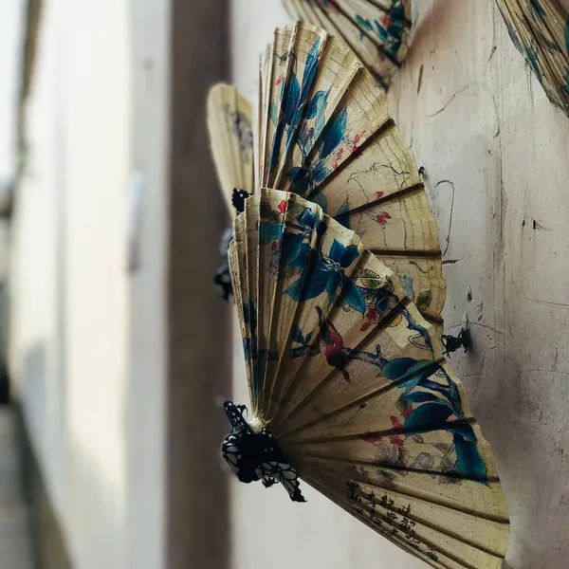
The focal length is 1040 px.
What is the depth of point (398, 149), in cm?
86.5
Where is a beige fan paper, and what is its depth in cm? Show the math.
Position in the image: (347, 156)
Edge pixels: (276, 31), (441, 333)
Apparent span = sqrt((441 - 276)**2 + (333 - 31)**2) = 344 px
True span ~ 29.0 cm
Distance = focal length * true span / apparent span = 1040 * 29.0 / 344 = 87.7 cm
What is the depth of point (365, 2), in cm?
97.2
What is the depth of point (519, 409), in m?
0.826
